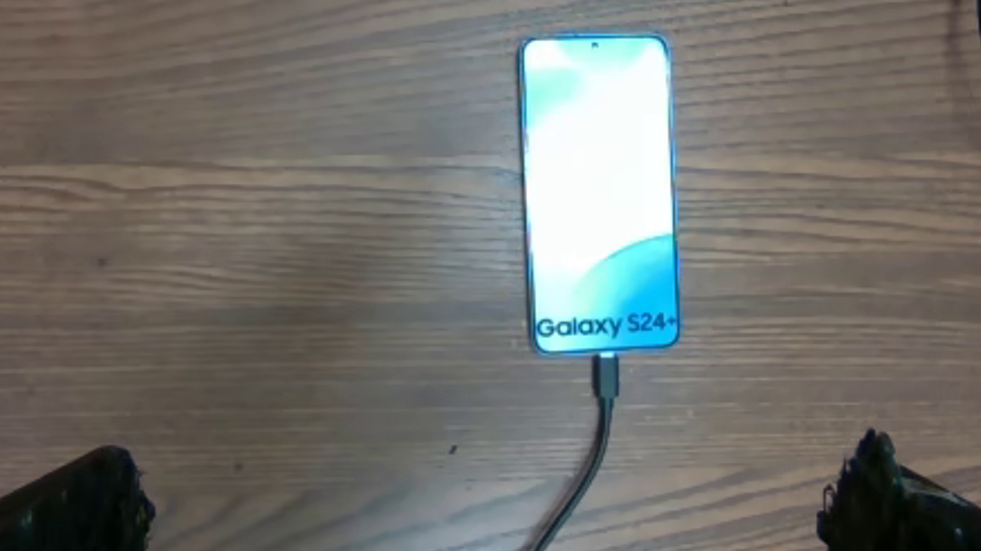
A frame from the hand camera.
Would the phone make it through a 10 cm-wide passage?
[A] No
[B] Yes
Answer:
[B] Yes
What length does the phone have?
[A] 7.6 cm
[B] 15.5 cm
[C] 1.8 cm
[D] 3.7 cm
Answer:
[B] 15.5 cm
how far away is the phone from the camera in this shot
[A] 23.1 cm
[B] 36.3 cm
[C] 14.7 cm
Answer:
[B] 36.3 cm
